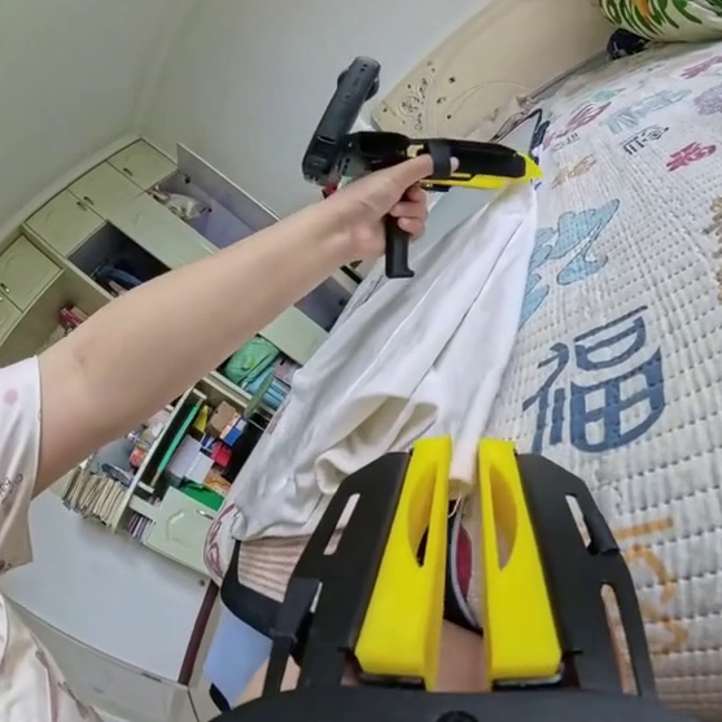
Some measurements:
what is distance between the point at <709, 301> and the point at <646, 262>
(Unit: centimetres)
It comes to 10.4 cm.

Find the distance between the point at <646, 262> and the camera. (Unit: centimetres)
Its depth is about 28.0 cm.

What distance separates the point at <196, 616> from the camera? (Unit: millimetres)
3940 mm or so.

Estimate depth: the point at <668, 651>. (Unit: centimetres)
Maybe 9.3 cm.

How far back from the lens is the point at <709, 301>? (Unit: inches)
Somewhere near 7.5 in.

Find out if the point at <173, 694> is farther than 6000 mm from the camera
nope

